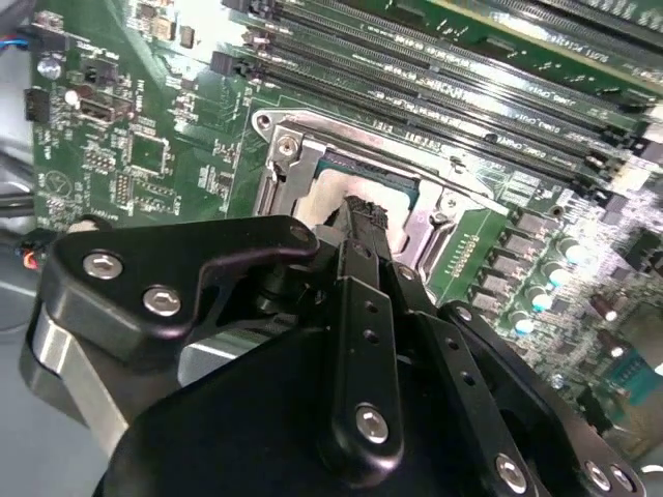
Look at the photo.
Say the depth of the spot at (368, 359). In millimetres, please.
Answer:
75 mm
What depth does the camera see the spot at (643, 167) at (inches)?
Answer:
5.6 in
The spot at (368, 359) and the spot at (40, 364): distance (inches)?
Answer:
2.3 in
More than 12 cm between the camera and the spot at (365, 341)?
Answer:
No
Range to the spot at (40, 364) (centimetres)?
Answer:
7.3 cm
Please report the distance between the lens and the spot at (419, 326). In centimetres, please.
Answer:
9.8 cm
